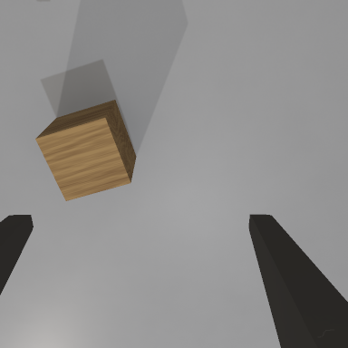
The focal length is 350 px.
Input: What is the direct line distance between the block at column 89, row 150 and the surface at column 29, row 14? A rough figure will do.
Output: Roughly 0.07 m.
Input: Looking at this photo, is the surface at column 48, row 333 or the block at column 89, row 150 farther from where the picture was taken?
Output: My answer is the surface at column 48, row 333.
Input: Estimate depth: the surface at column 227, row 281. A rough figure will do.
Output: Maybe 0.25 m.
Input: Roughly how far is the surface at column 48, row 333 from the surface at column 62, row 333 in the actual scene? A rough figure will do.
Output: Best guess: 0.01 m.
